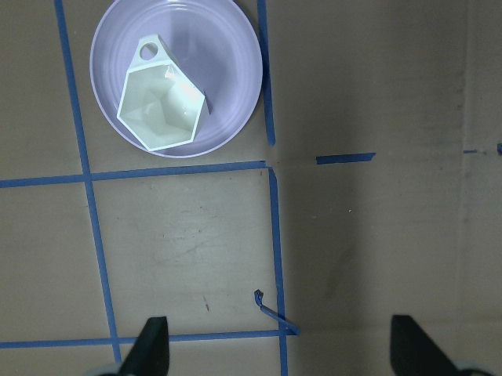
The Euclidean distance from the gripper fingertips to the plate at (228, 47) is 35.5 cm.
